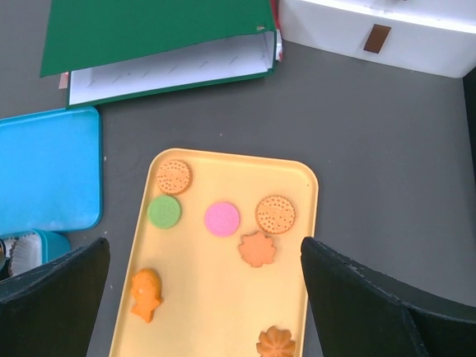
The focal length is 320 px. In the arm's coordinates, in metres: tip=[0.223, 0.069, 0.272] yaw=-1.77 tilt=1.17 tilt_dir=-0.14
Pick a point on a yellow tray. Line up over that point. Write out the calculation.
Yellow tray: pixel (212, 313)
Spot straight below the gripper: (235, 278)
Error right in the image ~ -0.027 m
Error up in the image ~ -0.042 m
Image right, in the arm's axes = (cos(yaw), sin(yaw)) = (cos(-1.77), sin(-1.77)) = (-0.198, -0.980)
Image up, in the arm's axes = (-sin(yaw), cos(yaw)) = (0.980, -0.198)
Move = error right * image right + error up * image up = -0.027 * (-0.198, -0.980) + (-0.042) * (0.980, -0.198) = (-0.036, 0.035) m
Target = tip + move = (0.223, 0.069) + (-0.036, 0.035) = (0.187, 0.104) m
Distance to move = sqrt((-0.036)**2 + 0.035**2) = 0.050 m
Lined up already (within 0.02 m)? 0.050 >= 0.02, so no
